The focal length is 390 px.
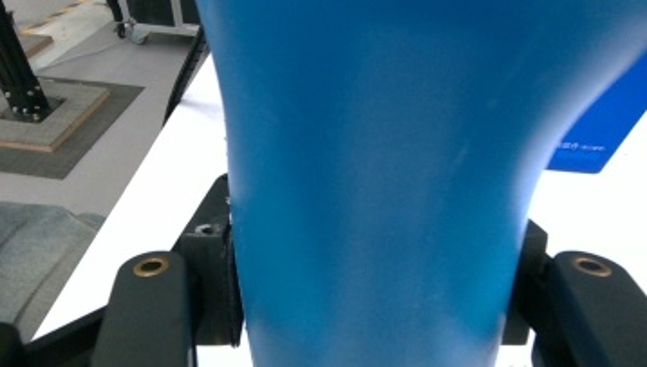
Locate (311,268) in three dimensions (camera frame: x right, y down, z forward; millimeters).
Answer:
(-2, 13, 61)

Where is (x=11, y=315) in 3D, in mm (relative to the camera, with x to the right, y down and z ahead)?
(-267, 113, 326)

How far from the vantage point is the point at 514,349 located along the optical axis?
21.9 cm

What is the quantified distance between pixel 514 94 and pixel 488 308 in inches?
1.59

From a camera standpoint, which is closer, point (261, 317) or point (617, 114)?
point (261, 317)

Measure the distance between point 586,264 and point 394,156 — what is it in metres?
0.05

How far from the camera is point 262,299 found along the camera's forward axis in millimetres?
70

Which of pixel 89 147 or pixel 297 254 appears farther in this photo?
pixel 89 147

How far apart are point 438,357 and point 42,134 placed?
1.66 metres

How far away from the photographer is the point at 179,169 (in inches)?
12.18

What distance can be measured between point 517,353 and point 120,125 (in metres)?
1.58

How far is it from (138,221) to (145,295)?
8.93 inches

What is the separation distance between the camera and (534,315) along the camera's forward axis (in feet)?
0.25

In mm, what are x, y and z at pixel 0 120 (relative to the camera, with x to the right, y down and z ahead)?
(-1201, -236, 1400)

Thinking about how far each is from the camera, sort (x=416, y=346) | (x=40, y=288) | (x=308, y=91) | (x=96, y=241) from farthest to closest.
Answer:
(x=40, y=288), (x=96, y=241), (x=416, y=346), (x=308, y=91)

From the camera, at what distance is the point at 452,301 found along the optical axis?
64mm

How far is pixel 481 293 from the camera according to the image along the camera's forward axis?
67 mm

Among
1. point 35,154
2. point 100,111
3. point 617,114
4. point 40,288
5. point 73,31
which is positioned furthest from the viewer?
point 73,31

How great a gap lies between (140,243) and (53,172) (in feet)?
4.20

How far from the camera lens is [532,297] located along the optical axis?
0.08 metres

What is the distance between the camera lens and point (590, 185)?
1.089 ft

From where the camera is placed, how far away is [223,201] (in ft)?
0.30
